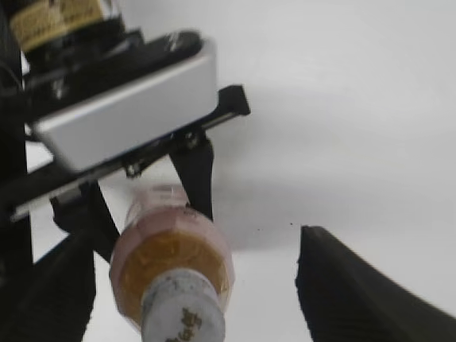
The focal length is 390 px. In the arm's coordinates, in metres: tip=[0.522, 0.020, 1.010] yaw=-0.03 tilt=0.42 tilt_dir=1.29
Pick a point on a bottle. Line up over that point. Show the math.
Bottle: at (170, 254)
Where the gripper would land: (184, 228)
Error right in the picture ≈ -0.007 m
Error up in the picture ≈ -0.009 m
Picture right, in the arm's axes = (cos(yaw), sin(yaw)) = (cos(-0.03), sin(-0.03)) = (1.000, -0.030)
Picture up, in the arm's axes = (-sin(yaw), cos(yaw)) = (0.030, 1.000)
Move = error right * picture right + error up * picture up = -0.007 * (1.000, -0.030) + (-0.009) * (0.030, 1.000) = (-0.007, -0.009) m
New position = tip + move = (0.522, 0.020) + (-0.007, -0.009) = (0.515, 0.011) m
Distance to move = sqrt((-0.007)^2 + (-0.009)^2) = 0.011 m
Lined up before the move (within 0.02 m)? 0.011 < 0.02, so yes
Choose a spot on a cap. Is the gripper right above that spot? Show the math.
Cap: at (183, 331)
Where the gripper would land: (184, 228)
Error right in the picture ≈ -0.005 m
Error up in the picture ≈ -0.027 m
Picture right, in the arm's axes = (cos(yaw), sin(yaw)) = (cos(-0.03), sin(-0.03)) = (1.000, -0.030)
Picture up, in the arm's axes = (-sin(yaw), cos(yaw)) = (0.030, 1.000)
Move = error right * picture right + error up * picture up = -0.005 * (1.000, -0.030) + (-0.027) * (0.030, 1.000) = (-0.006, -0.027) m
New position = tip + move = (0.522, 0.020) + (-0.006, -0.027) = (0.516, -0.007) m
Distance to move = sqrt((-0.006)^2 + (-0.027)^2) = 0.028 m
Lined up (within 0.02 m)? 0.028 >= 0.02, so no
